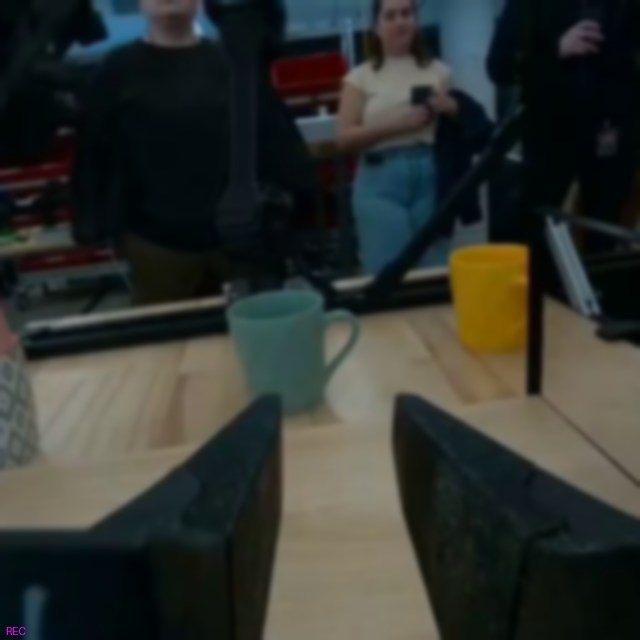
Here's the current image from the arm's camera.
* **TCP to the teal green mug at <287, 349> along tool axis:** 38.0 cm
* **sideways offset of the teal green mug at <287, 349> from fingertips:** 2.0 cm to the left
